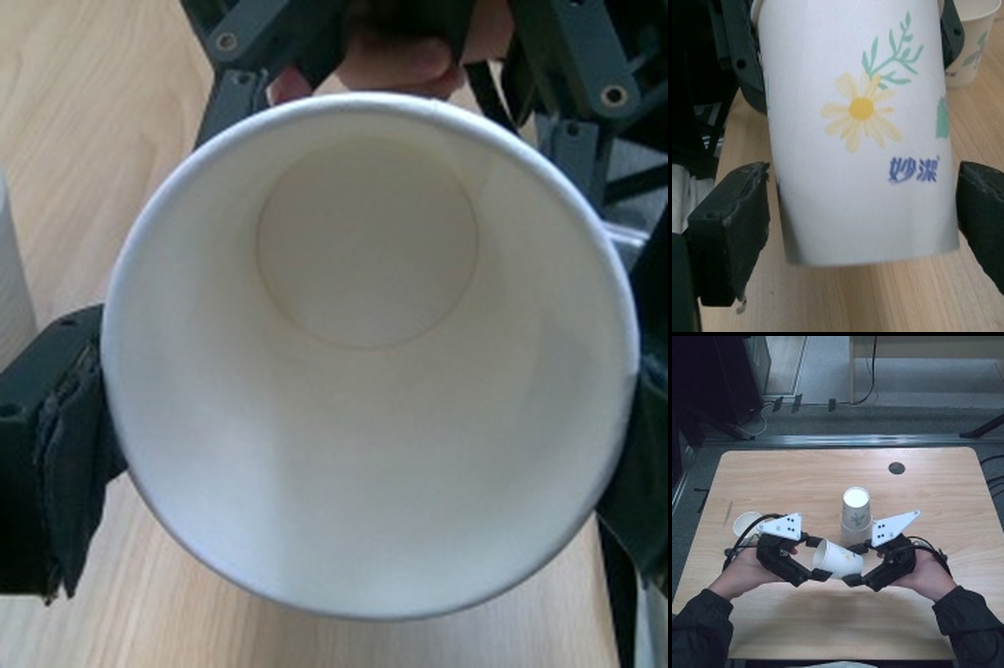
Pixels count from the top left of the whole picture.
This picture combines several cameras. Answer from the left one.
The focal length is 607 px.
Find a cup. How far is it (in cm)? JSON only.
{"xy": [365, 363], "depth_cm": 14.5}
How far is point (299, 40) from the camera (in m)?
0.145
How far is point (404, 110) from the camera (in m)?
0.070
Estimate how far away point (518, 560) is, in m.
0.086
